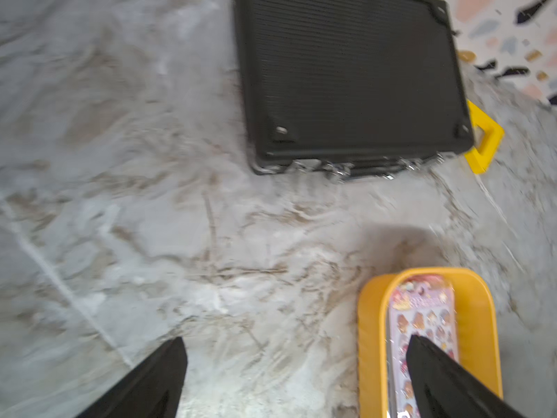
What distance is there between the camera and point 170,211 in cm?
25.1

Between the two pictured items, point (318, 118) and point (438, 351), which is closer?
point (438, 351)

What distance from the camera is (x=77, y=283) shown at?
0.223 m

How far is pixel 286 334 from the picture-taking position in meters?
0.256

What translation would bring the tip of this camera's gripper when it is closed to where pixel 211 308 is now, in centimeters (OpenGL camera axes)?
(-7.6, -4.3, -15.1)

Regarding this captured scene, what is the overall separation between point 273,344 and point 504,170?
1.535 ft

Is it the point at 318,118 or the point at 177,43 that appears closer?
the point at 318,118

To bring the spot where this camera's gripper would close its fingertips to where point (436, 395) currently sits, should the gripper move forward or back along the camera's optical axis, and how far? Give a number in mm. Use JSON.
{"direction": "back", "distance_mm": 22}

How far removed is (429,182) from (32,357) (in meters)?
0.474

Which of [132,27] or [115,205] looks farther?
[132,27]

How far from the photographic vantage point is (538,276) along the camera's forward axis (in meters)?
0.368

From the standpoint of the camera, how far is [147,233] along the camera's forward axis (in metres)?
0.243

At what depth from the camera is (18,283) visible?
0.701 feet

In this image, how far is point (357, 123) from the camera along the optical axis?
0.810 ft

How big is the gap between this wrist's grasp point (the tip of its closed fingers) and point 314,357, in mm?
200

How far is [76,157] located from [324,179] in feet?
0.840

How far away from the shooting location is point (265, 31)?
23.6 cm

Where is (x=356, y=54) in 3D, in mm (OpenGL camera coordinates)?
(87, 160, -261)

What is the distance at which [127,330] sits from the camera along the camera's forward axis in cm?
22.6

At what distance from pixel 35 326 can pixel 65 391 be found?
2.29 inches

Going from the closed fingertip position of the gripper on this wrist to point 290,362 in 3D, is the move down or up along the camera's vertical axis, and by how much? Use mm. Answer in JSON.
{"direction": "down", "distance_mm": 105}

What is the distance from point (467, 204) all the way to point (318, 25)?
32.4 centimetres

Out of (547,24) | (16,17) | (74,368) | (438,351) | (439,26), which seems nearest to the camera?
(438,351)

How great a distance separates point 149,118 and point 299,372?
0.303 m

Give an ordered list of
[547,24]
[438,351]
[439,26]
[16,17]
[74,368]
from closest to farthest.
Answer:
[438,351] < [74,368] < [16,17] < [439,26] < [547,24]

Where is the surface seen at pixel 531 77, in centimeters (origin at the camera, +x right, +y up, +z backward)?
(47.4, 23.0, -41.2)

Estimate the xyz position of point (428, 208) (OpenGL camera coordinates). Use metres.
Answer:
(0.222, 0.000, -0.330)
